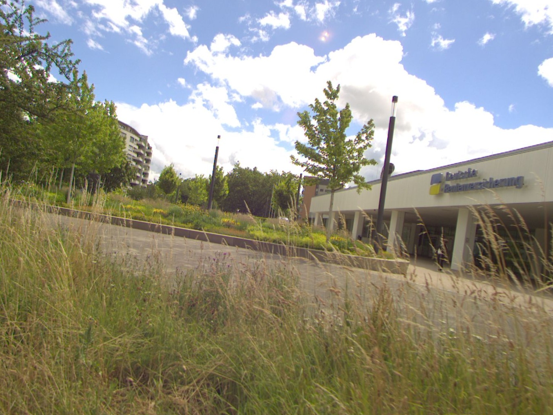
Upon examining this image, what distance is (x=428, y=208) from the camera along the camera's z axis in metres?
28.7

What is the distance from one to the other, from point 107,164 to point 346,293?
72.3ft

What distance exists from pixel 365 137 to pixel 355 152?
86 cm

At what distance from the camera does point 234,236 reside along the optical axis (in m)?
15.5

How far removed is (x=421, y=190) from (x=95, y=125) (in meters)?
21.2

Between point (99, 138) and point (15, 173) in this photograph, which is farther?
point (99, 138)

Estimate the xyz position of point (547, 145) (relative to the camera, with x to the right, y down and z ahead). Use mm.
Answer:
(11230, -2511, 18202)

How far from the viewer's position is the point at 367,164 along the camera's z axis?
1596 centimetres

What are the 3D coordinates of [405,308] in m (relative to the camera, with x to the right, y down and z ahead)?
(2.29, 1.74, 7.54)

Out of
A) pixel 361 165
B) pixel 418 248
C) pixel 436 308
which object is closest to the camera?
pixel 436 308

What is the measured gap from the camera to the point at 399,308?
7475 millimetres

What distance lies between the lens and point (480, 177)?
22.3 meters

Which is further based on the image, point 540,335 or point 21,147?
point 21,147

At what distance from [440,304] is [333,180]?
637cm

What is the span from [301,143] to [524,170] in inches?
446

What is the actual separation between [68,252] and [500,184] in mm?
20568

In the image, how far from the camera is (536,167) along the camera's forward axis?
61.0 ft

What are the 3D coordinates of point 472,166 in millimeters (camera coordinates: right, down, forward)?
(10546, -2142, 23195)

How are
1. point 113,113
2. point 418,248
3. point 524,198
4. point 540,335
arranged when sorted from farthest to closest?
point 418,248 > point 113,113 > point 524,198 > point 540,335

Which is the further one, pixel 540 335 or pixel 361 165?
pixel 361 165

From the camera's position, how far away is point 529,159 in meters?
19.0

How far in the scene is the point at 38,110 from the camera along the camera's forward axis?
32.8ft

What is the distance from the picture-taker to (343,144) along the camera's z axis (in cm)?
1564
